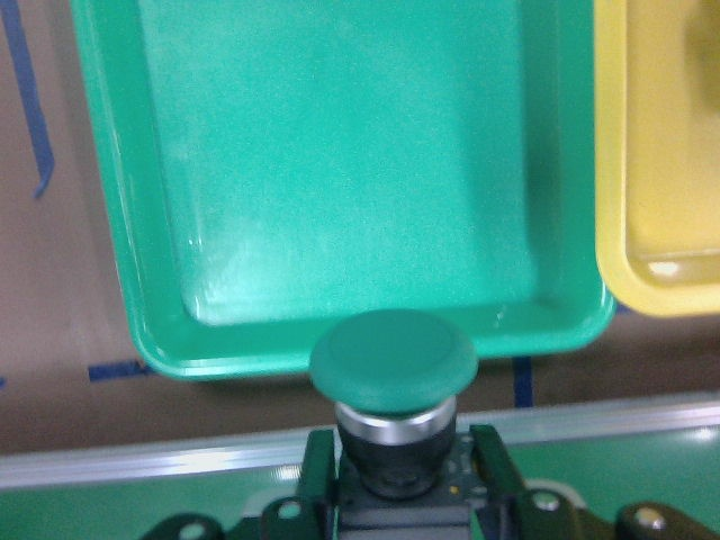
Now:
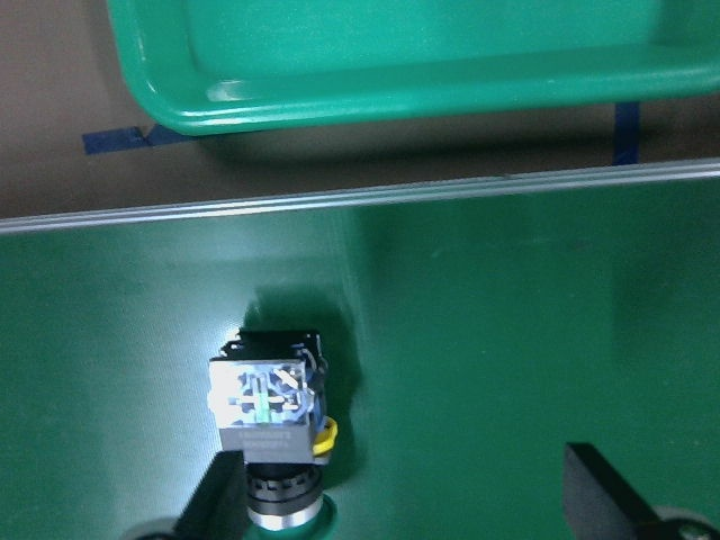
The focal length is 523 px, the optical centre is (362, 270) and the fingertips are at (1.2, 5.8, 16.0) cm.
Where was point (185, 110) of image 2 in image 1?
[182, 362]
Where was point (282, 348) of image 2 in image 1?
out of view
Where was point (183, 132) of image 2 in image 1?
[181, 379]
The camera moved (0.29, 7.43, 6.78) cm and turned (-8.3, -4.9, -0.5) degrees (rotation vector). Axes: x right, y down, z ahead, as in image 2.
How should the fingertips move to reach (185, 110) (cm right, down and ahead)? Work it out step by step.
Match in image 1: (182, 362)
Lens distortion: small
With the camera's turn undone = (182, 362) rotated by (8.3, 4.9, 0.5) degrees = (233, 283)
Shift in y = 283 − 110 = 173 px
Pixels from centre = 283 − 270 = 13 px
Depth = (focal length × move down − pixels from centre × move ahead) ÷ shift = (523 × 7.43 − 13 × 6.78) ÷ 173 = (3885.89 − 88.14) ÷ 173 = 3797.75 ÷ 173 = 22.0 cm
Right of the camera = (x − centre x) × depth ÷ focal length = (185 − 362) × 22.0 ÷ 523 = -7.4 cm
Down from the camera = (y − centre y) × depth ÷ focal length = (110 − 270) × 22.0 ÷ 523 = -6.7 cm
From the fingertips = (right, down, depth) − fingertips = (-7.4, -6.7, 22.0) − (1.2, 5.8, 16.0) = (-8.6, -12.5, 6.0) cm
Between the fingers? no
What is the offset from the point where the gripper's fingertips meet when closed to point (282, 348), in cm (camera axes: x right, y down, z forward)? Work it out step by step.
Match in image 1: out of view, so can't triangulate
Depth by eye ≈ 18.5 cm
Right of the camera = (x − centre x) × depth ÷ focal length = (282 − 362) × 18.5 ÷ 523 = -2.8 cm
Down from the camera = (y − centre y) × depth ÷ focal length = (348 − 270) × 18.5 ÷ 523 = 2.8 cm
From the fingertips = (right, down, depth) − fingertips = (-2.8, 2.8, 18.5) − (1.2, 5.8, 16.0) = (-4.0, -3.0, 2.5) cm
Between the fingers? no
